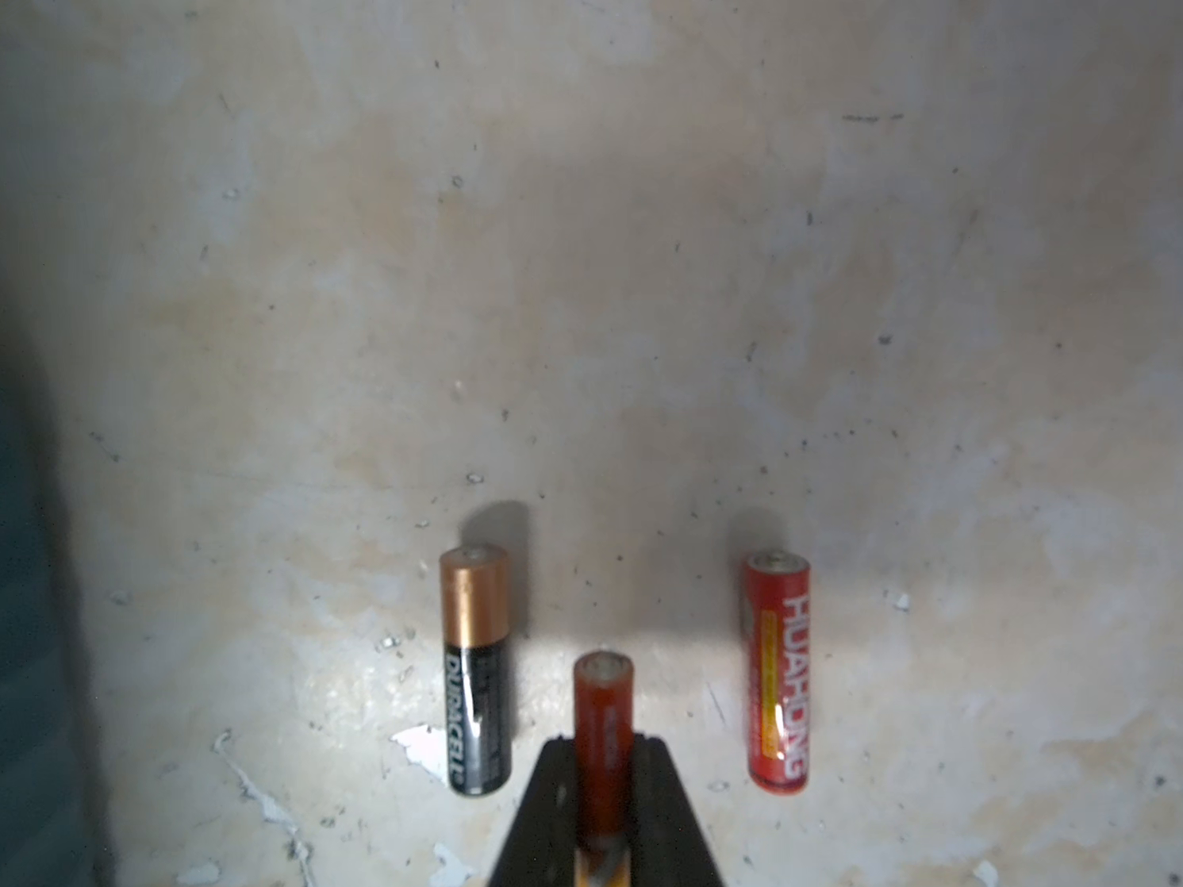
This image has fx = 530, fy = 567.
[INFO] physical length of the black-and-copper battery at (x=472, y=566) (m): 0.049
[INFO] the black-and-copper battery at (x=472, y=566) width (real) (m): 0.013
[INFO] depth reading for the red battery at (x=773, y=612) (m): 0.109
